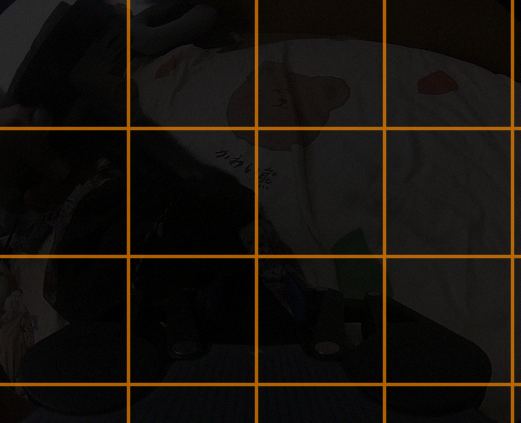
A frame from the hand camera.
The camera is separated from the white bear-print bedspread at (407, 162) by 202 mm.
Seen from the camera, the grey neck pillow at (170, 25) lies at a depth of 470 mm.
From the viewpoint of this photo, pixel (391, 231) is 182 mm away.
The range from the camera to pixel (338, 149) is 240 mm.
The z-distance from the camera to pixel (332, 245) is 197 mm.
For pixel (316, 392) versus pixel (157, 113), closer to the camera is pixel (316, 392).
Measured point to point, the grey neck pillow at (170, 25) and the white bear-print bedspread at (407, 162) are 673 mm apart.
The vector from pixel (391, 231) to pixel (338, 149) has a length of 105 mm.
